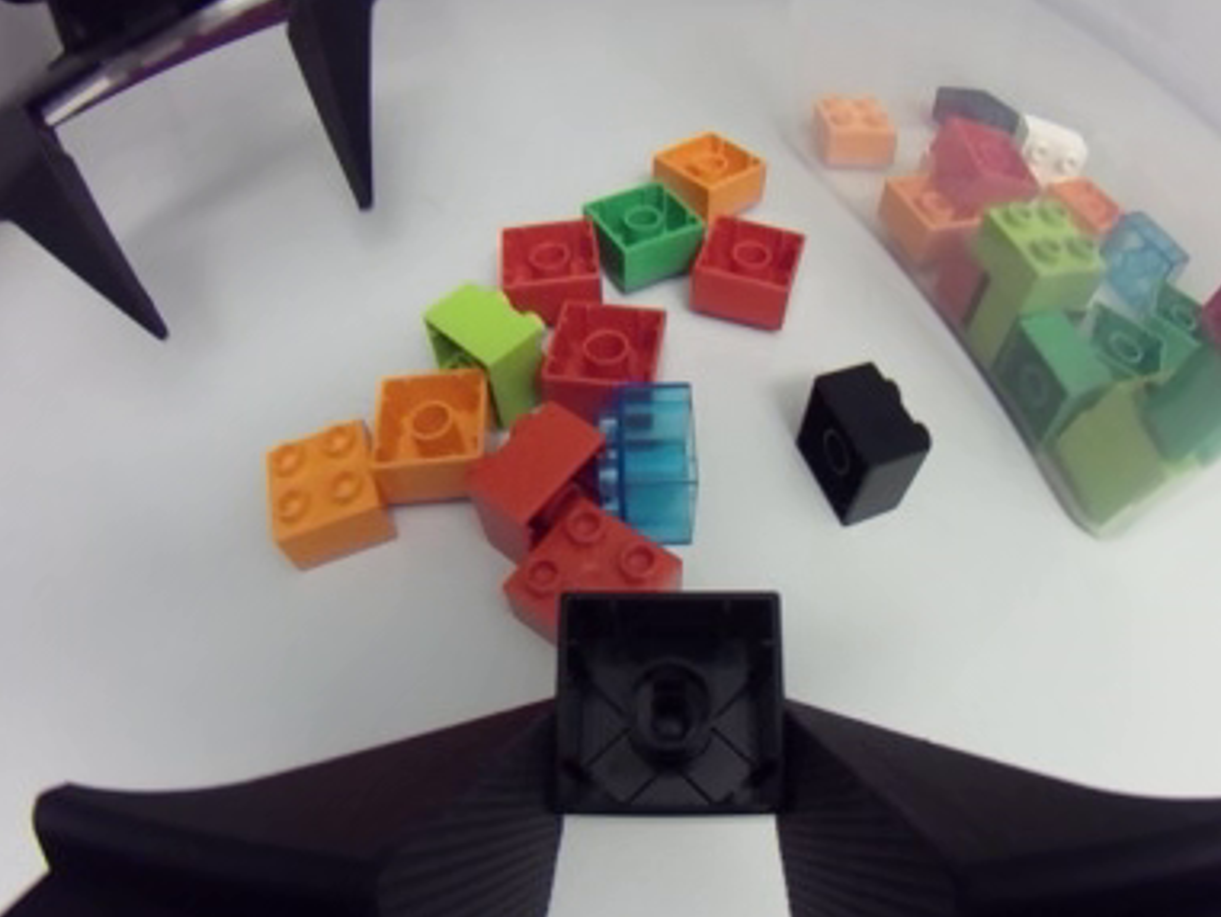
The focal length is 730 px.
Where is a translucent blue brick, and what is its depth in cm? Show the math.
Location: (648, 479)
Opposite edges: (600, 463), (693, 463)
Apparent size = 693 - 600 = 93 px
Actual size ≈ 2.3 cm
Distance from the camera = focal length · actual size / apparent size = 730 · 2.3 / 93 = 18.1 cm
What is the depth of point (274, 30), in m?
0.396
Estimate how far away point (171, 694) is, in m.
0.168
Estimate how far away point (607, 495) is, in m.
0.179
